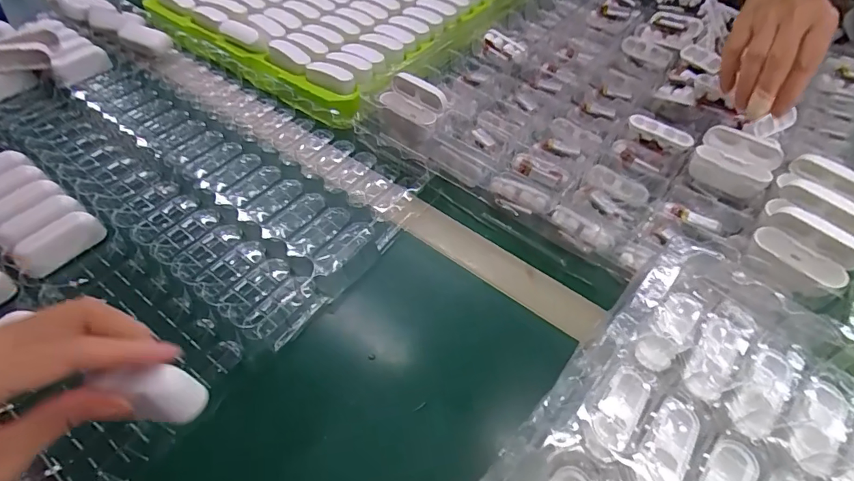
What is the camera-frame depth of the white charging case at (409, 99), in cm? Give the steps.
Edge pixels: (391, 79), (447, 107)
Physical size parallel to the image plane ≈ 6.2 cm
Size in the image = √((447 - 391)² + (107 - 79)²) = 63 px
Focal length ≈ 450 px
Distance = focal length · physical size / size in the image = 450 · 6.2 / 63 = 44.3 cm
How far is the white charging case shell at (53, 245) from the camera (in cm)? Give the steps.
Edge pixels: (17, 269), (99, 220)
Physical size parallel to the image plane ≈ 8.1 cm
Size in the image = √((99 - 17)² + (269 - 220)²) = 96 px
Distance = focal length · physical size / size in the image = 450 · 8.1 / 96 = 38.0 cm
